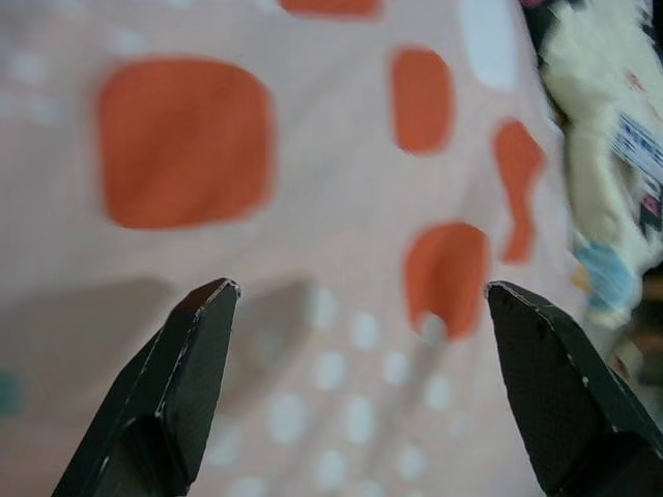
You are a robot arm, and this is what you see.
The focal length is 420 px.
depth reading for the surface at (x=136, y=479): 6.6 centimetres
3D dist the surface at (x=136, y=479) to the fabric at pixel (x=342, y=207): 11.0 centimetres
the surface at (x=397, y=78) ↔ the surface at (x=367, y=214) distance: 6.2 centimetres
